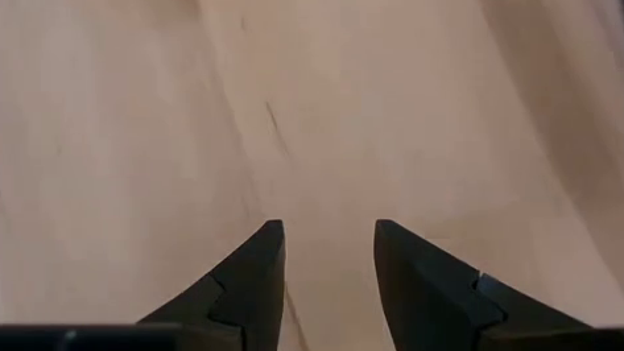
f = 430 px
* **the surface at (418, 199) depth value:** 17.6 centimeters
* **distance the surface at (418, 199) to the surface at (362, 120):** 3.9 centimeters
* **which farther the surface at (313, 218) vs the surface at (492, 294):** the surface at (313, 218)
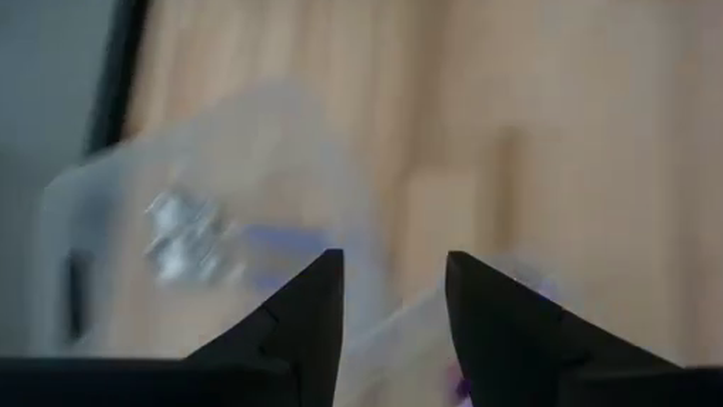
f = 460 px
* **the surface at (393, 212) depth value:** 26.5 centimeters
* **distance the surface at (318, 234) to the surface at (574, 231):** 14.2 centimeters
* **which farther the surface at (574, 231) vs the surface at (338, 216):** the surface at (338, 216)
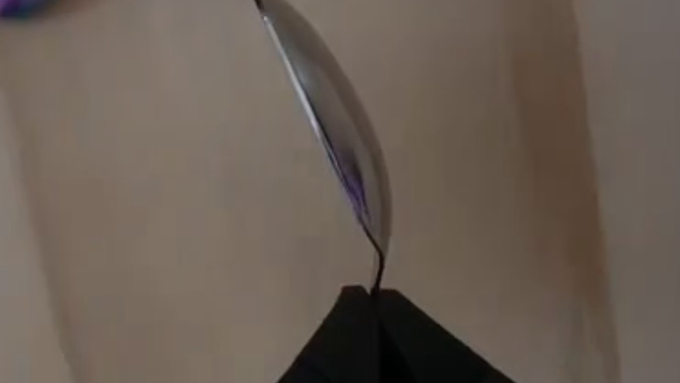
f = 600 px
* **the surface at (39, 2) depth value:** 13.6 centimeters
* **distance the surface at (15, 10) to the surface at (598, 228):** 13.9 centimeters
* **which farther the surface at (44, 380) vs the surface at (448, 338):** the surface at (44, 380)
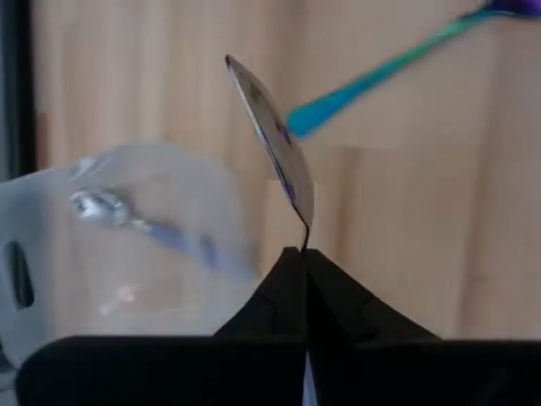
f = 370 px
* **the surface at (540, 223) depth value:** 19.9 centimeters
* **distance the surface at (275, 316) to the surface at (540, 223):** 20.0 centimeters
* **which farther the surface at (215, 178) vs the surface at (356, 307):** the surface at (215, 178)
